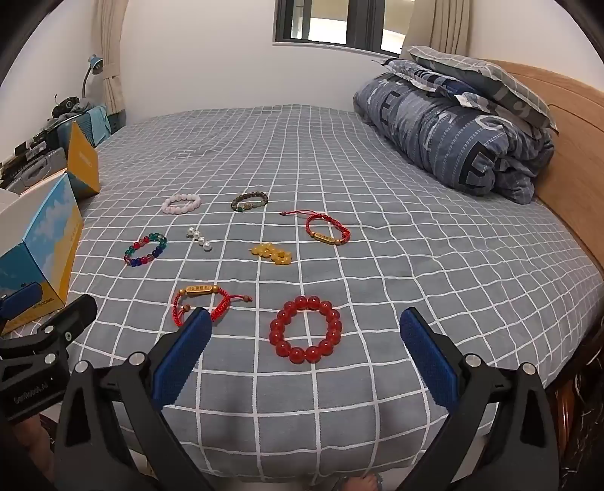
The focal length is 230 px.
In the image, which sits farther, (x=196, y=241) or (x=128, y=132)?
(x=128, y=132)

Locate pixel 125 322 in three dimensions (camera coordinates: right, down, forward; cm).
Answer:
(-19.4, 8.1, 18.0)

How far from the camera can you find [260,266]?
0.27m

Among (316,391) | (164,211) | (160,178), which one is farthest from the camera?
(160,178)

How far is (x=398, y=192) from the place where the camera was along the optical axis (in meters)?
0.46

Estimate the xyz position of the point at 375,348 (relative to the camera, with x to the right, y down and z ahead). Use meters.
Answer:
(0.062, 0.095, 0.195)

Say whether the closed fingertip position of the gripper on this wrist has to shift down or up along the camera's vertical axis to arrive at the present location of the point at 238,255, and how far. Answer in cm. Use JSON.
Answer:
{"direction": "up", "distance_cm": 2.5}

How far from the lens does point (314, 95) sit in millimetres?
1067

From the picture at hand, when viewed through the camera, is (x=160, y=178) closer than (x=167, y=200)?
No

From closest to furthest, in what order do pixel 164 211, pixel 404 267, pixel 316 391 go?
pixel 316 391 → pixel 404 267 → pixel 164 211

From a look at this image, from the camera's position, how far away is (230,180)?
47.1 centimetres

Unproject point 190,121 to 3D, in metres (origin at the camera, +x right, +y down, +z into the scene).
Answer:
(-0.586, -0.615, 0.924)

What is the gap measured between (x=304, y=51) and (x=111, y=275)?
1.27m

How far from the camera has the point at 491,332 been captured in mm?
195

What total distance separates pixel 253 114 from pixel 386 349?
1.15m

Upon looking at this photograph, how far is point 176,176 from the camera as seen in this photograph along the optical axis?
49.1 cm

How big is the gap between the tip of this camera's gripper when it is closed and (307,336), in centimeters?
9.1

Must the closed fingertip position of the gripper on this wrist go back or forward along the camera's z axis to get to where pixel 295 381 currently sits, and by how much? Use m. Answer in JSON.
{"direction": "forward", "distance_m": 0.038}

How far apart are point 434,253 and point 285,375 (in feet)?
0.87

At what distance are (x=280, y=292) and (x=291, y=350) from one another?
2.93 inches

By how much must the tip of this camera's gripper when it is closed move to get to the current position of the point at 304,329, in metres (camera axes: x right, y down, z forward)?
(-0.005, 0.043, 0.084)

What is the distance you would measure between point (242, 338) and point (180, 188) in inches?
14.93

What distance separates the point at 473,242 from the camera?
13.04 inches

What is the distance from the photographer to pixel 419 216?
37.9 centimetres

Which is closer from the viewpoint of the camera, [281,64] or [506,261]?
[506,261]

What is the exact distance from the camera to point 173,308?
0.665 feet

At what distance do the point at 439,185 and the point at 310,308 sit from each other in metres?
0.54
